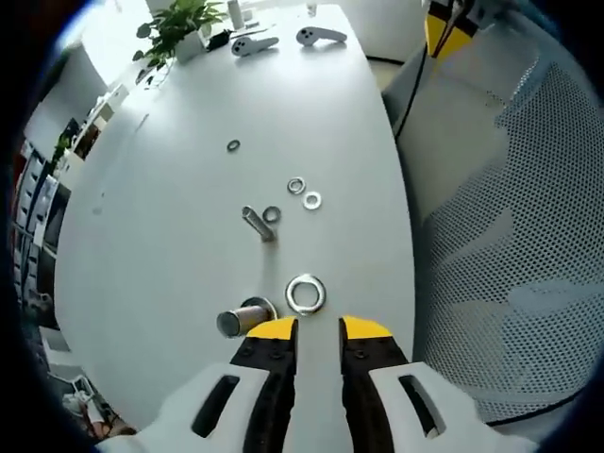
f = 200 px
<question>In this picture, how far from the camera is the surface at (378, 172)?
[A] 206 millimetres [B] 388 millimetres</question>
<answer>A</answer>
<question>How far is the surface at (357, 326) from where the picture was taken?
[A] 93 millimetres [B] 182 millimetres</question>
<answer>A</answer>
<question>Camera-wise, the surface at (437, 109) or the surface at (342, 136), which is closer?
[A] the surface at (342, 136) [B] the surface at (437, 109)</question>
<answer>B</answer>
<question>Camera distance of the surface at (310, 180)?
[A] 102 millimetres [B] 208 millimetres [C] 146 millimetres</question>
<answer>B</answer>
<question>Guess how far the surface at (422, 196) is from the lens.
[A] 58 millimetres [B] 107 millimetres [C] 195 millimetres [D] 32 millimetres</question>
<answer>C</answer>
